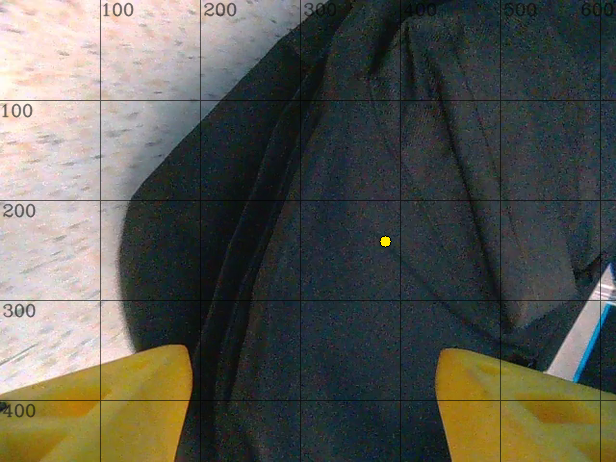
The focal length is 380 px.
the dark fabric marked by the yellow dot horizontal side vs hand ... right
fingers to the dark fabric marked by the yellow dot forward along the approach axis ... 4.4 inches
